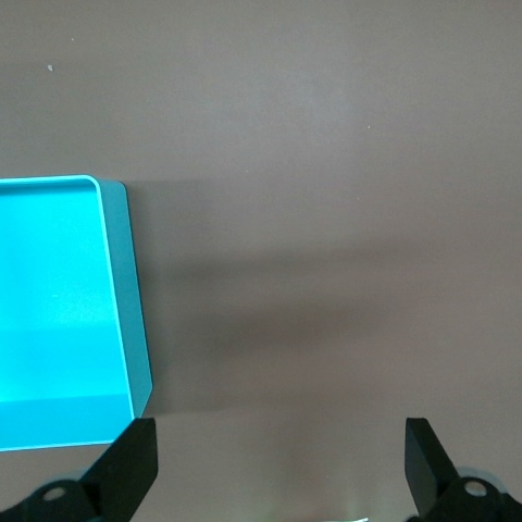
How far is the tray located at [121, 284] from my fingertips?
0.401 metres.
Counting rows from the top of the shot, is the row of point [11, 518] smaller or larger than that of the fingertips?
Larger.
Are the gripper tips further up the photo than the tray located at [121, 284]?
No.
